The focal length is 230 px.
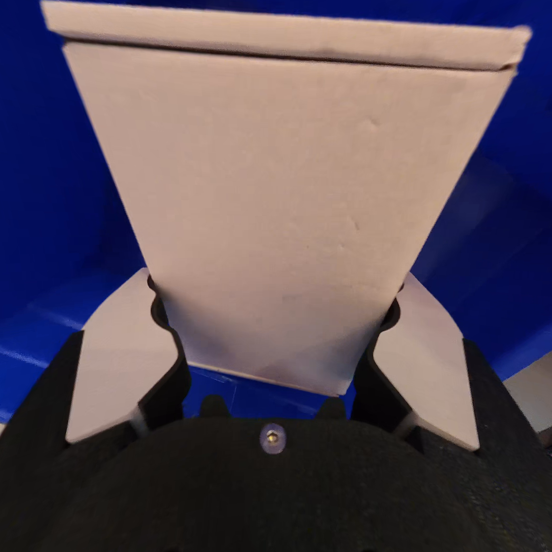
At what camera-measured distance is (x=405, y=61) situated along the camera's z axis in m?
0.049

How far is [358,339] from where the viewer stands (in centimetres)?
10.9

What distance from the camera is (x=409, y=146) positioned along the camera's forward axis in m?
0.058

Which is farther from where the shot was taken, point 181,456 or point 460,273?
point 460,273

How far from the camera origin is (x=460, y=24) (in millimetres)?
66

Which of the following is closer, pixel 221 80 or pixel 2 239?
pixel 221 80

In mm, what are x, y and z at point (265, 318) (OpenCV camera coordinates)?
(-5, 20, 108)

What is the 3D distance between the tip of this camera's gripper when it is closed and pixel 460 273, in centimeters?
13.2

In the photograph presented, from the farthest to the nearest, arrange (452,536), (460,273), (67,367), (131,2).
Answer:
(460,273), (131,2), (67,367), (452,536)

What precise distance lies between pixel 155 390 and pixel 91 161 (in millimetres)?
140

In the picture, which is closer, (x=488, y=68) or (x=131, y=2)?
(x=488, y=68)

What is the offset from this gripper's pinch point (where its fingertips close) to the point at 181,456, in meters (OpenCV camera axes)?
(-0.018, 0.045, -0.098)

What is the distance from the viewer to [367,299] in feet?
0.303

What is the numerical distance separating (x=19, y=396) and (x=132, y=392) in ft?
0.344

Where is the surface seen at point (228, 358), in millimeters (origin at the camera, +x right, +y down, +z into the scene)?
(-28, 48, 135)

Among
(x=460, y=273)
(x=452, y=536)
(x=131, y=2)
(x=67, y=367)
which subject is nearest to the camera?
(x=452, y=536)

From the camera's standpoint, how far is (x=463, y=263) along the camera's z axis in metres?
0.159

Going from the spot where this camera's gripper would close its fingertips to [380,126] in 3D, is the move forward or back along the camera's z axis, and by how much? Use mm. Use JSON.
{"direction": "back", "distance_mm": 88}

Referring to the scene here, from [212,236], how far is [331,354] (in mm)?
83

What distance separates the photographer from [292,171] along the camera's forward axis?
67 mm

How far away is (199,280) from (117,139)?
54mm

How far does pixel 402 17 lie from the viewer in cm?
7.4

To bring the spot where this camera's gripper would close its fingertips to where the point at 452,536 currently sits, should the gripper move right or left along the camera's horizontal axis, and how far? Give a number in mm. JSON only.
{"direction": "right", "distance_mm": 30}

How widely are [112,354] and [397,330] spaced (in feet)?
0.307

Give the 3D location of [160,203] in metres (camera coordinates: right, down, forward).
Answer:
(-0.039, -0.025, 0.079)

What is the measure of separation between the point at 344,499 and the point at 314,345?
0.075 meters

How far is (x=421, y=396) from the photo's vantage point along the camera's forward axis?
6.2 centimetres
